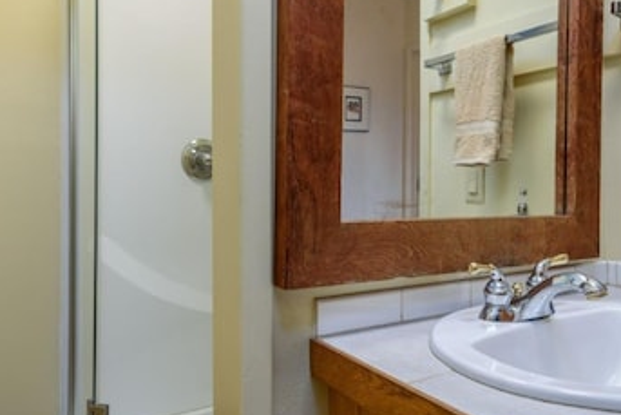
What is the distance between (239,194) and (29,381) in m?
1.47

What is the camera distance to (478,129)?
1.05 metres

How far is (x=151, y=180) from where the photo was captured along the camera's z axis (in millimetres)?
1882

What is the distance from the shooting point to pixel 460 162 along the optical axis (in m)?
1.01

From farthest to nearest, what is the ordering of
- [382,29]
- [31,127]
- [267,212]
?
[31,127]
[382,29]
[267,212]

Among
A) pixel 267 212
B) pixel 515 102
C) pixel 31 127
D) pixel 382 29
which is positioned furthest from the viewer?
pixel 31 127

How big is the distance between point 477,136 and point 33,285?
1.50m

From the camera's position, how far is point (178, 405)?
6.32 ft

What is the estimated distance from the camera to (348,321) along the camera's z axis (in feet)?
2.67

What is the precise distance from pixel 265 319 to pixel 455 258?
35 cm

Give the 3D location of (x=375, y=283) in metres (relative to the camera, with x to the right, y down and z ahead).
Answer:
(0.11, 0.12, 0.84)

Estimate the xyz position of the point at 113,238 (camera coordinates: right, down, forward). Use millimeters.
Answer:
(-662, 101, 1832)

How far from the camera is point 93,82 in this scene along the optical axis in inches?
70.6

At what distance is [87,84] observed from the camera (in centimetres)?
179

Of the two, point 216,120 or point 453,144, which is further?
point 453,144

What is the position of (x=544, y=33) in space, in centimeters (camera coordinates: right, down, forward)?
(50, -37, 109)

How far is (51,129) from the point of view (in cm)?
180

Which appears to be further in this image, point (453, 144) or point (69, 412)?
point (69, 412)

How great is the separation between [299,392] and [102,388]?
1259 millimetres

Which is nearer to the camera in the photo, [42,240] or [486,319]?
[486,319]

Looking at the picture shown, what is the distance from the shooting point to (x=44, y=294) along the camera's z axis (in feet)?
5.94

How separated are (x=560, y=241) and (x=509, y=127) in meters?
0.26

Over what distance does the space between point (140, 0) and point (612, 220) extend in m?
1.60
